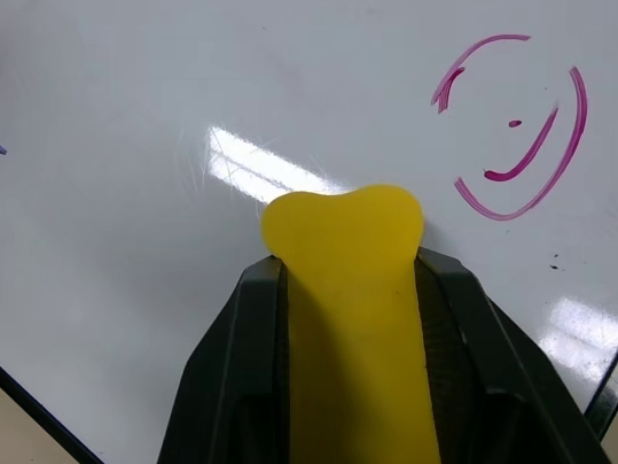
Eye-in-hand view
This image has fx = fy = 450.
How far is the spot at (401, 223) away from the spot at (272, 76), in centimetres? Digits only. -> 7.6
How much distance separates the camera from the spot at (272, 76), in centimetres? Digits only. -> 14.7
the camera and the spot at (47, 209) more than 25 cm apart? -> no
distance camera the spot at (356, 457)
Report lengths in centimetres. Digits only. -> 8.4
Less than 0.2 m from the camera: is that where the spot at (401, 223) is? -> yes
